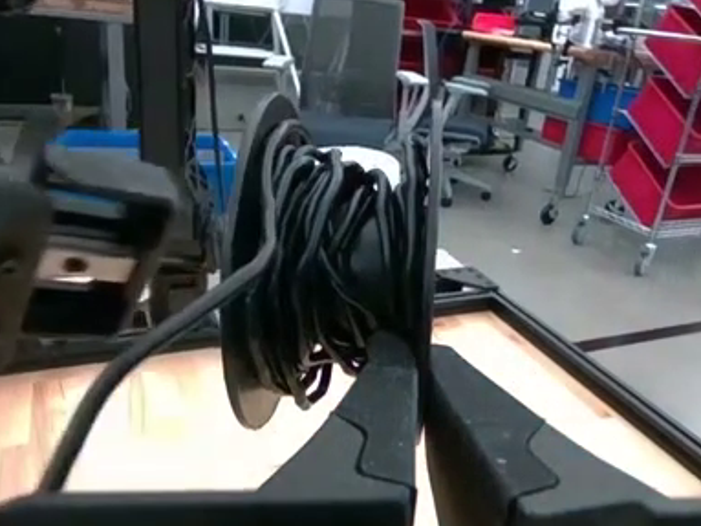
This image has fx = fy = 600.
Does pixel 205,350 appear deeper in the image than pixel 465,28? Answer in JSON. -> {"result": false}
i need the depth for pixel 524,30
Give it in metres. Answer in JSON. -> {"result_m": 3.98}
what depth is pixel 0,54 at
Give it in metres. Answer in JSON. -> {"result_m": 2.60}
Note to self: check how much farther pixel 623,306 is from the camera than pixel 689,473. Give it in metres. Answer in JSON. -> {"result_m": 2.08}
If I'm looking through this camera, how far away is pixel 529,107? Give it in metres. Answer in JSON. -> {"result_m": 3.59}
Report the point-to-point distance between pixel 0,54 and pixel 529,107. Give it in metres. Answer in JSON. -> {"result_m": 2.81}
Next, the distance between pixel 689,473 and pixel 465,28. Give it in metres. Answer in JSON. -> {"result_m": 4.07}
